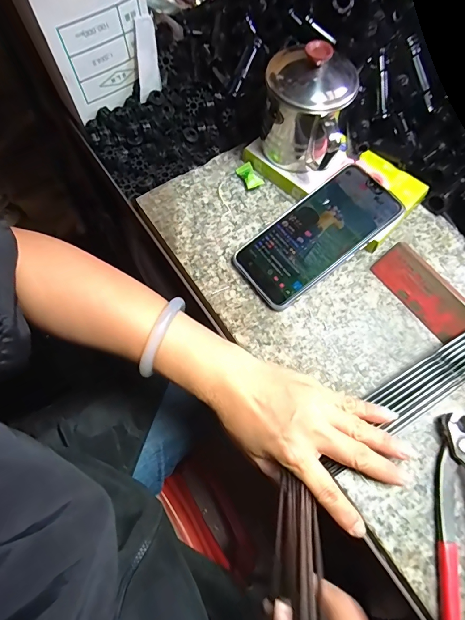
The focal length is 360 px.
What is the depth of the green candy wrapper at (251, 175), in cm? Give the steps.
Opposite edges: (241, 165), (257, 188)
True size parallel to the image plane: about 3.1 cm
Size in the image = sqrt((257 - 241)^2 + (188 - 165)^2) = 28 px
Distance from the camera = focal length * true size / size in the image = 360 * 3.1 / 28 = 39.9 cm
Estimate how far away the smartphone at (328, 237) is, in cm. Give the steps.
Opposite edges: (251, 285), (380, 185)
True size parallel to the image plane: about 15.9 cm
Size in the image = sqrt((380 - 251)^2 + (285 - 185)^2) = 163 px
Distance from the camera = focal length * true size / size in the image = 360 * 15.9 / 163 = 35.1 cm
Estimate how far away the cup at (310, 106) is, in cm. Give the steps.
Opposite edges: (313, 40), (313, 170)
True size parallel to the image plane: about 12.5 cm
Size in the image = 170 - 40 = 130 px
Distance from the camera = focal length * true size / size in the image = 360 * 12.5 / 130 = 34.6 cm
